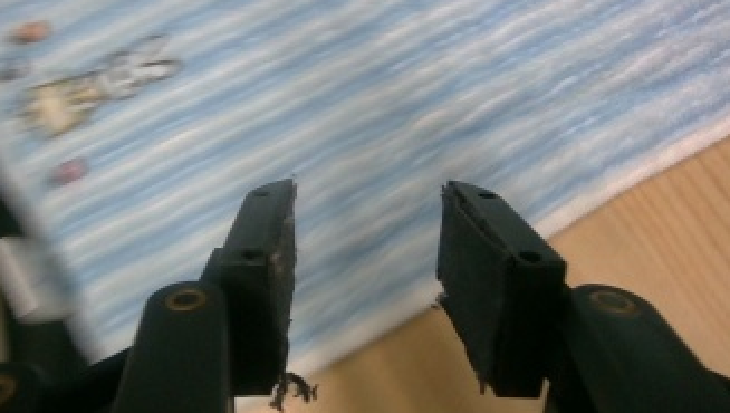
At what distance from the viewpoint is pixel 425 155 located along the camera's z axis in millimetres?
183

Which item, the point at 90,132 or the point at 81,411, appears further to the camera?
the point at 90,132

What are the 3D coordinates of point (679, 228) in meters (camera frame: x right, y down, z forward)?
(0.113, 0.008, 0.186)

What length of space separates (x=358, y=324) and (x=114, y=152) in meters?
0.109

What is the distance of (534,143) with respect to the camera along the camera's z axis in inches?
7.38

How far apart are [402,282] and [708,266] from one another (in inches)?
4.31

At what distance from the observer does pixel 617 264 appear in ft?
0.592

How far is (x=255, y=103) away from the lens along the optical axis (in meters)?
0.182

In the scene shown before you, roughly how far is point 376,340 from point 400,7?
0.423ft

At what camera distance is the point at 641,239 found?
7.21 inches

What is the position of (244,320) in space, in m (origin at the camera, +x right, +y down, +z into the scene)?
(-0.019, 0.018, 0.075)

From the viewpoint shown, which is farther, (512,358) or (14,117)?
(14,117)

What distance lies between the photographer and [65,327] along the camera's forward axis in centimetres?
15.9

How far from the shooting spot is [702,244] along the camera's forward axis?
18.5 cm

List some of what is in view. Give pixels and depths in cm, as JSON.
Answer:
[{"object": "towel", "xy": [407, 56], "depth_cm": 19.1}]

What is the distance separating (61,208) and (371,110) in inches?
4.74

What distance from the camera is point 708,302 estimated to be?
18.1 centimetres
